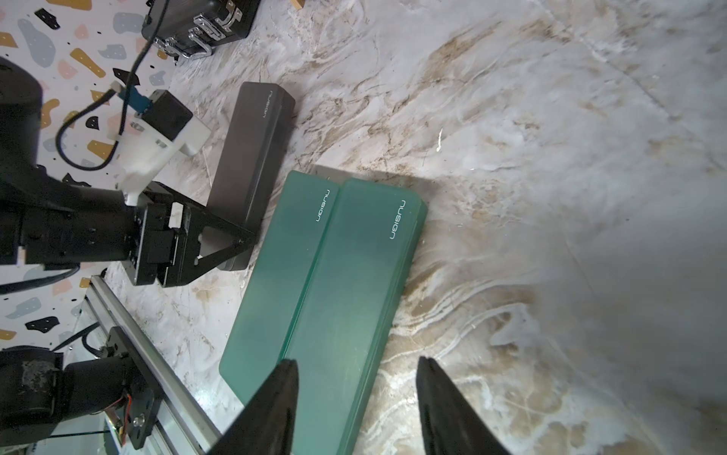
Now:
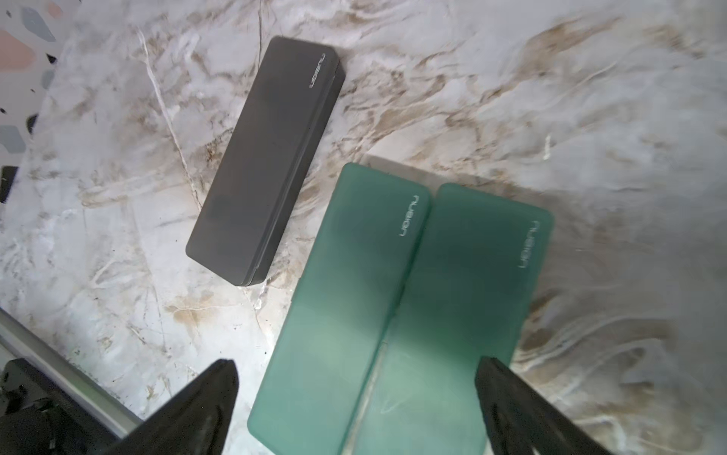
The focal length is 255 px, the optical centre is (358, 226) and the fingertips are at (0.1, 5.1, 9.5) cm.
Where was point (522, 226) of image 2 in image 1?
[395, 205]
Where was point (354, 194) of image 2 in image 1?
[291, 195]
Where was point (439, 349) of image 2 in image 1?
[334, 308]
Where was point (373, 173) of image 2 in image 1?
[304, 177]
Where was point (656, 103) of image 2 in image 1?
[528, 88]
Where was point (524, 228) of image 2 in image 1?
[396, 207]
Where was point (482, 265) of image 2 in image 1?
[366, 239]
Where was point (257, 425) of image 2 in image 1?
[224, 368]
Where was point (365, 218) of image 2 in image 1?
[297, 211]
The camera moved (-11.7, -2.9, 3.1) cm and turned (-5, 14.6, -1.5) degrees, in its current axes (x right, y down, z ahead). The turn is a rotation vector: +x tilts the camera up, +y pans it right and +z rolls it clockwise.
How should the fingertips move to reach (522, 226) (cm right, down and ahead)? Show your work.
Match in image 1: (395, 205)
Lens distortion: small
Corrected for the turn = (395, 205) rotated by (5, -14.6, 1.5) degrees = (330, 183)
Shift in x = 330 - 522 = -192 px
Pixels from centre = 330 - 358 = -28 px
Depth = (focal length * move right - pixels from centre * move ahead) / shift = (255 * (-11.7) - (-28) * 3.1) / (-192) = (-2983.5 - (-86.8)) / (-192) = -2896.7 / (-192) = 15.1 cm
Right of the camera = (x - centre x) * depth / focal length = (522 - 358) * 15.1 / 255 = 9.7 cm
Down from the camera = (y - centre y) * depth / focal length = (226 - 226) * 15.1 / 255 = 0.0 cm
From the fingertips = (right, down, depth) - fingertips = (9.7, 0.0, 15.1) - (0.1, 5.1, 9.5) = (9.6, -5.1, 5.6) cm
Between the fingers? no
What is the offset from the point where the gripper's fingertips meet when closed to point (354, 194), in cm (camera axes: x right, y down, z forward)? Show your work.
Match in image 1: (291, 195)
Lens distortion: small
Corrected for the turn = (291, 195) rotated by (5, -14.6, 1.5) degrees = (214, 164)
Shift in x = 214 - 354 = -140 px
Pixels from centre = 214 - 358 = -144 px
Depth = (focal length * move right - pixels from centre * move ahead) / shift = (255 * (-11.7) - (-144) * 3.1) / (-140) = (-2983.5 - (-446.4)) / (-140) = -2537.1 / (-140) = 18.1 cm
Right of the camera ~ -0.2 cm
Down from the camera ~ -2.1 cm
From the fingertips = (right, down, depth) - fingertips = (-0.2, -2.1, 18.1) - (0.1, 5.1, 9.5) = (-0.3, -7.2, 8.6) cm
Between the fingers? no
